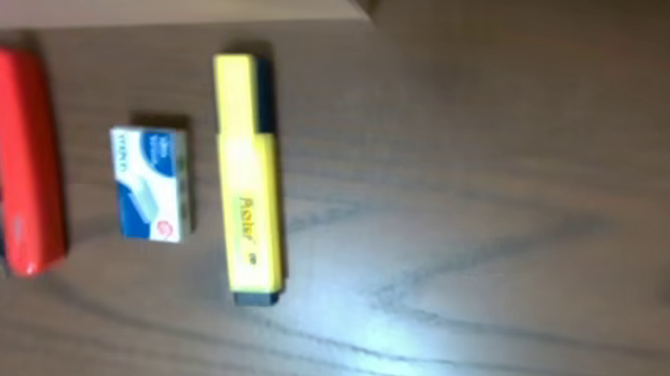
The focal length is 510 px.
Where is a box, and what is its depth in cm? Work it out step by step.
Position in the image: (148, 148)
Endpoints: (147, 128), (154, 239)
Span in pixels = √((154 - 147)² + (239 - 128)²) = 111 px
True span ≈ 5.1 cm
Distance = focal length × true span / span in pixels = 510 × 5.1 / 111 = 23.4 cm
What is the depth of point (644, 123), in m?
0.223
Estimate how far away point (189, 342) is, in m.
0.275
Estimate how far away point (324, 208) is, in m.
0.247
